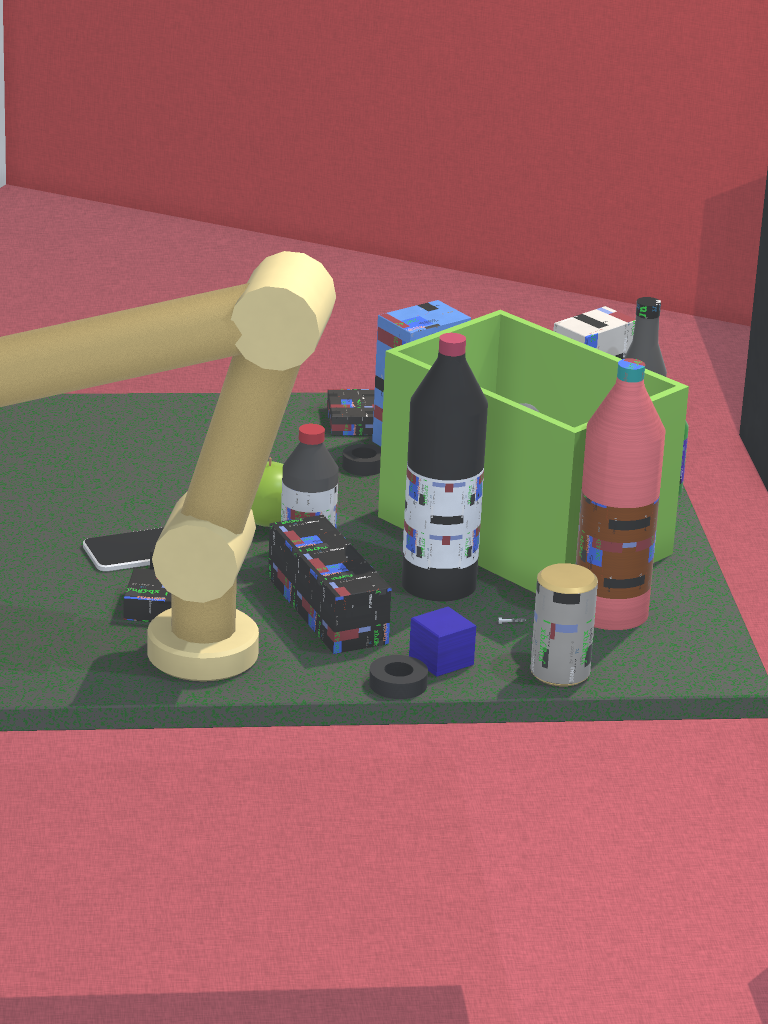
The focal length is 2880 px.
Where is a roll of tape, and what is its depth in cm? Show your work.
Position in the image: (398, 677)
Endpoints: (369, 677), (427, 677)
Size in the image = 427 - 369 = 58 px
True size ≈ 6.3 cm
Distance = focal length × true size / size in the image = 2880 × 6.3 / 58 = 312.8 cm
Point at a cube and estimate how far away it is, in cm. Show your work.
Position in the image: (442, 641)
Endpoints: (442, 608), (442, 674)
Size in the image = 674 - 608 = 66 px
True size ≈ 7.6 cm
Distance = focal length × true size / size in the image = 2880 × 7.6 / 66 = 331.6 cm
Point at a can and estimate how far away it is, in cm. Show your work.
Position in the image: (563, 624)
Endpoints: (558, 685), (568, 564)
Size in the image = √((568 - 558)² + (685 - 564)²) = 121 px
True size ≈ 13.4 cm
Distance = focal length × true size / size in the image = 2880 × 13.4 / 121 = 318.9 cm
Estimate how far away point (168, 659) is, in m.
3.131
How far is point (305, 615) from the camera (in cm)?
326.2
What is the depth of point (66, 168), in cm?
700.8
